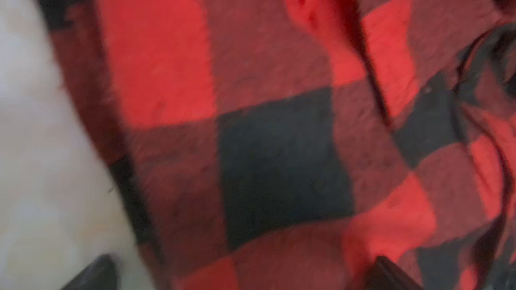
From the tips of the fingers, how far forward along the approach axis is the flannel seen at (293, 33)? ~1.7 centimetres
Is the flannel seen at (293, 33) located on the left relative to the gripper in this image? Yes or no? no
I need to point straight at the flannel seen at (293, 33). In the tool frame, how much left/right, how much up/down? right by 1.6 centimetres / up by 7.4 centimetres
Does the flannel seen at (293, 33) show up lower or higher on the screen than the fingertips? higher
